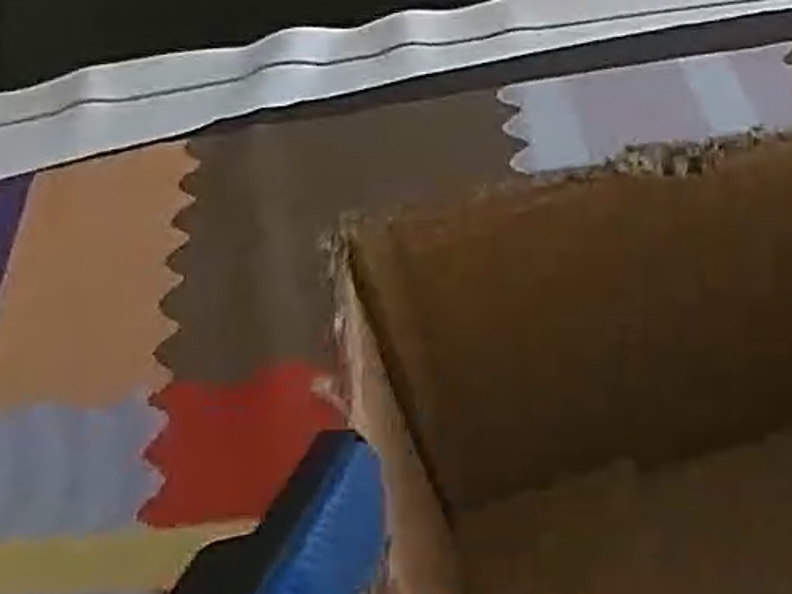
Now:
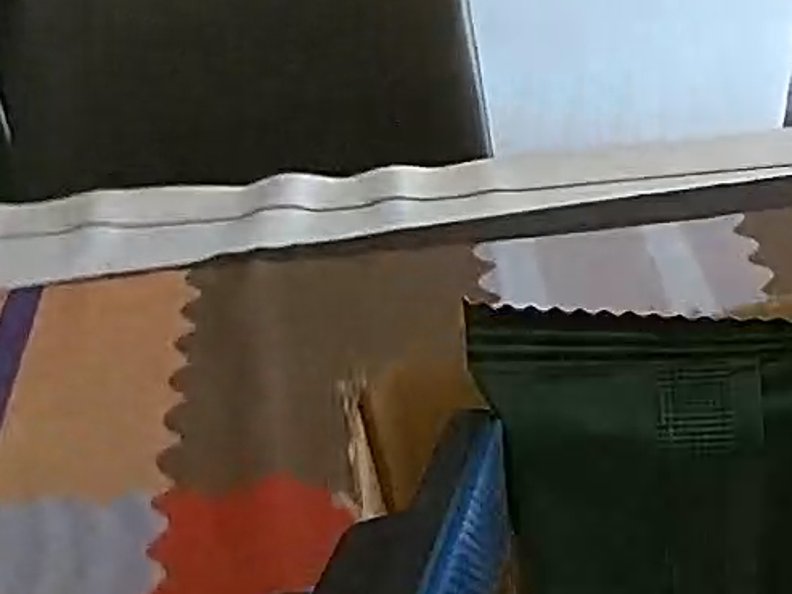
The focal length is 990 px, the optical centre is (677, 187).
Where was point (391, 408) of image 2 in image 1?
[390, 274]
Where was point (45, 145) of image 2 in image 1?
[31, 25]
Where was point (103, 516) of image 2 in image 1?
[98, 419]
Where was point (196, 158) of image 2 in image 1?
[192, 22]
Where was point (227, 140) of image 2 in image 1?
out of view
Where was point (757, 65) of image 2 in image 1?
out of view
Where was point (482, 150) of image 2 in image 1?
out of view
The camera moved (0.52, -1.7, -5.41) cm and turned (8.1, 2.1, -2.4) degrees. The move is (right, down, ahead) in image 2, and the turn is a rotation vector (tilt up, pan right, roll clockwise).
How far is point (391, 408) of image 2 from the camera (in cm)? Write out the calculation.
Same point in image 1: (390, 274)
Lens distortion: too large to triangulate
Depth by eye ≈ 28.0 cm
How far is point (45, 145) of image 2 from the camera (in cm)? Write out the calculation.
Same point in image 1: (31, 25)
Lens distortion: too large to triangulate
Depth by eye ≈ 63.4 cm
